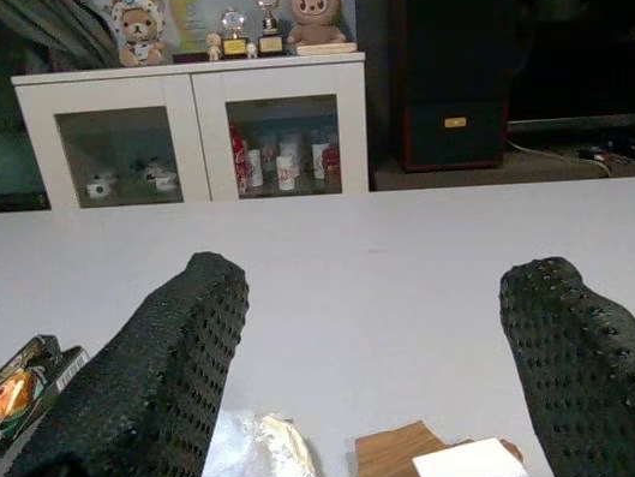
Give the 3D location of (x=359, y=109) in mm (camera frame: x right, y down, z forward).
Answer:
(90, -279, 1052)

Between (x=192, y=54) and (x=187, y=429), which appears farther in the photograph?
(x=192, y=54)

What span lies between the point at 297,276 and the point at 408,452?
0.236m

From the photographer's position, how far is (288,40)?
1.274 metres

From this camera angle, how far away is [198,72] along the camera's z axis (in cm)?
102.6

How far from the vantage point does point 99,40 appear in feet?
4.244

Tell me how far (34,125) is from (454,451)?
3.726 feet

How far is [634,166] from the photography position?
1.079m

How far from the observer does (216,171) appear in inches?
43.57

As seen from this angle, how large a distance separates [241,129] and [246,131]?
0.041 ft

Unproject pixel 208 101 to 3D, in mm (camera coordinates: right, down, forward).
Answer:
(-232, -292, 1048)

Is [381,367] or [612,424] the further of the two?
[381,367]

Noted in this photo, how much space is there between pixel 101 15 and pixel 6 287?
106.0 centimetres

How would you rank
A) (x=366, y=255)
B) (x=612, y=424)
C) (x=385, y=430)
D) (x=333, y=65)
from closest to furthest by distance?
(x=612, y=424) → (x=385, y=430) → (x=366, y=255) → (x=333, y=65)

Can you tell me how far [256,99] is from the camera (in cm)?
104.5

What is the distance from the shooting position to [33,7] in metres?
1.250

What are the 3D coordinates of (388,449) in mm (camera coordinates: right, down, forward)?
(36, 107, 247)

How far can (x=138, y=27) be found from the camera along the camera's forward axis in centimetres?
120.6

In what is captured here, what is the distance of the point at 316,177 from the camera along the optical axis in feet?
3.878

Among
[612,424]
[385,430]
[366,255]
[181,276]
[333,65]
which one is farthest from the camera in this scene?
[333,65]

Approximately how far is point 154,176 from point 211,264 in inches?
44.16

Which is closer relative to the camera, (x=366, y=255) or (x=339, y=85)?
(x=366, y=255)

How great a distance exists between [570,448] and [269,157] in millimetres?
1117
